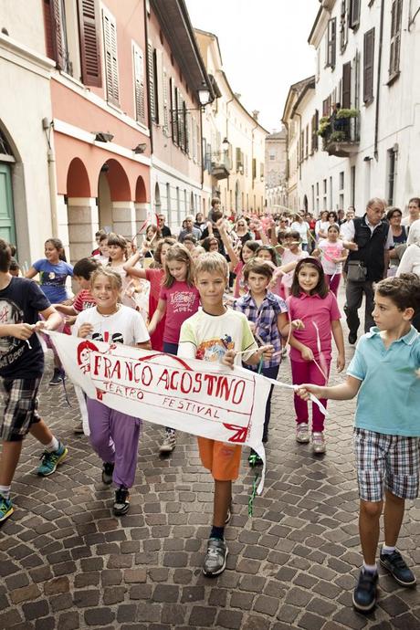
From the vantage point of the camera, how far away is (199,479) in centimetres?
420

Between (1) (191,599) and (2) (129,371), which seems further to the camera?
(2) (129,371)

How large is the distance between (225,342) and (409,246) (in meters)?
3.39

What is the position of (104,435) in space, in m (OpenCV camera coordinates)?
(-0.74, 0.85, 3.78)

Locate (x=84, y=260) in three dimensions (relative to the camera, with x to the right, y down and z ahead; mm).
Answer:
(-1112, -481, 4773)

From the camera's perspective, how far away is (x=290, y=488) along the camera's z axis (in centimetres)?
402

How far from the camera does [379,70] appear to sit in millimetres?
15727

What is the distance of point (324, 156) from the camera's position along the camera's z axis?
2747 centimetres

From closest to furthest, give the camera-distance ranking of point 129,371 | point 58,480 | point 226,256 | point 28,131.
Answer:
point 129,371 → point 58,480 → point 28,131 → point 226,256

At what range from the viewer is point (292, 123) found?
163ft

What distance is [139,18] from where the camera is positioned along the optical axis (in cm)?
1595

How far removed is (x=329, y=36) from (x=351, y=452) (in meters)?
24.4

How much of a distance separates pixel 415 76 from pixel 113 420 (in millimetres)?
12149

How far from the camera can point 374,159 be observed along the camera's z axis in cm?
1688

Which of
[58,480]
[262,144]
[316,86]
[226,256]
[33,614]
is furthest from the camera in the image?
[262,144]

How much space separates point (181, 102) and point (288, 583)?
23948mm

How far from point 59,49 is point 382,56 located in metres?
9.75

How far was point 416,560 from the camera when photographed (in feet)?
10.4

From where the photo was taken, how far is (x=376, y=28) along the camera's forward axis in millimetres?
15969

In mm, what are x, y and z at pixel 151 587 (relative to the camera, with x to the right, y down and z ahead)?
(-327, 1512, 2990)

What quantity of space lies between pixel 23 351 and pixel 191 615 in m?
2.01

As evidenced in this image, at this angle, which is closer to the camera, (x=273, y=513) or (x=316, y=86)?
(x=273, y=513)

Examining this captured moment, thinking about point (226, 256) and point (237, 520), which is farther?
point (226, 256)
